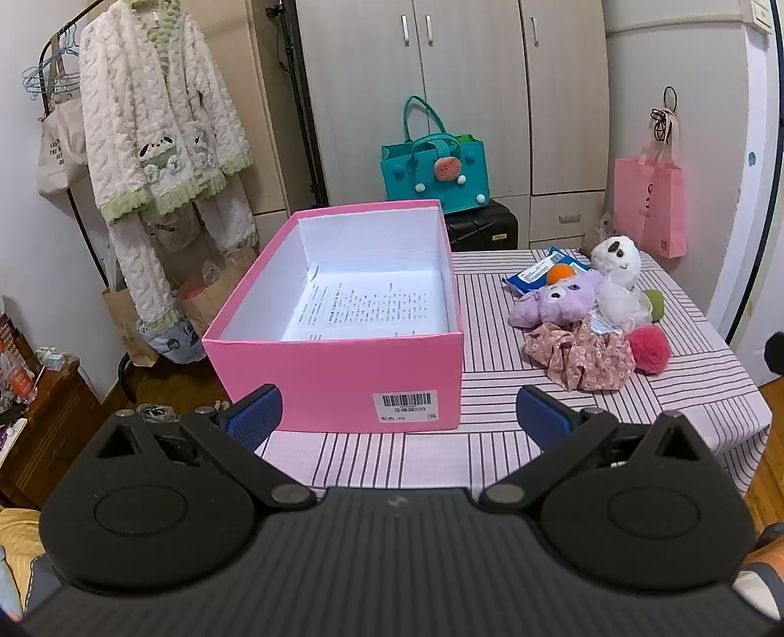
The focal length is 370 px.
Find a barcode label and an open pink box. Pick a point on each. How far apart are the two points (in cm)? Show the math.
Barcode label: at (405, 406), depth ~ 27.5 cm
Open pink box: at (338, 377), depth ~ 25.9 cm
Gap in the image plane ~ 5.5 cm
Depth gap = 27.5 - 25.9 = 1.6 cm
Straight-line distance = sqrt(gap in the image plane**2 + depth gap**2) = sqrt(5.5**2 + 1.6**2) = 5.7 cm
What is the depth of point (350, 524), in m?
0.050
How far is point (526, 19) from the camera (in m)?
0.838
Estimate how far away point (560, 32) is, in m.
0.859
